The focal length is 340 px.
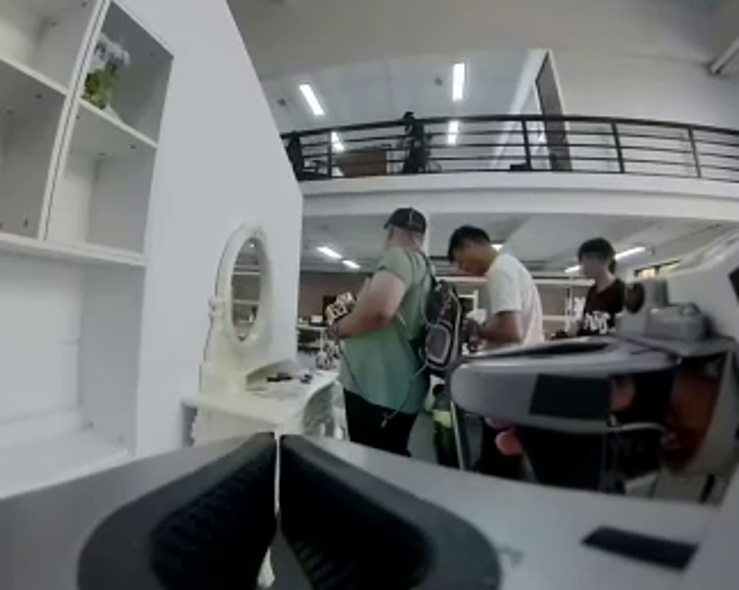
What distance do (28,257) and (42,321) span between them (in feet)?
0.58

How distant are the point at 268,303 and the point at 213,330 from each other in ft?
1.88

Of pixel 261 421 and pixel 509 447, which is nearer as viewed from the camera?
pixel 509 447

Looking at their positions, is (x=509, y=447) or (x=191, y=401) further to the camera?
(x=191, y=401)

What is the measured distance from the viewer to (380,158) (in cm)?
477.0

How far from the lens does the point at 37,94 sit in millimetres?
412

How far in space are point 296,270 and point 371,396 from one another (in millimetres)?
1465

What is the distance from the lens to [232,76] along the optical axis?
1516mm

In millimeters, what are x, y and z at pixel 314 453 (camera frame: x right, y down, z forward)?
(-15, 48, 100)

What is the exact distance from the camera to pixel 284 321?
7.766 ft

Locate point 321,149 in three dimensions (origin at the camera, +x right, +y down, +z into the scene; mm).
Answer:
(-674, -2245, 5013)

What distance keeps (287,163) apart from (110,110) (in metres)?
1.69

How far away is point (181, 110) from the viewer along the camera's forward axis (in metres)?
1.13

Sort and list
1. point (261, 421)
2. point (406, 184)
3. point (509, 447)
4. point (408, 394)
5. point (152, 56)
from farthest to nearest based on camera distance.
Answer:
point (406, 184), point (408, 394), point (261, 421), point (152, 56), point (509, 447)

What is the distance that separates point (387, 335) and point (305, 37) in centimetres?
522.7

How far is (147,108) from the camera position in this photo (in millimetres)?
743

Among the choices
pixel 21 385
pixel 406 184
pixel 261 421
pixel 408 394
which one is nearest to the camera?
pixel 21 385

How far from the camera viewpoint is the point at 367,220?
4.86 meters

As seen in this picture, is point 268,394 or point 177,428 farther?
point 268,394

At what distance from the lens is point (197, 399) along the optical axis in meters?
1.30

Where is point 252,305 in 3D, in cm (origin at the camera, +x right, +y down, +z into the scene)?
(-67.6, 6.7, 193.8)

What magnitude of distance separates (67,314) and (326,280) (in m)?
5.96

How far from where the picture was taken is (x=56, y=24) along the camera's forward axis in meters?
0.47
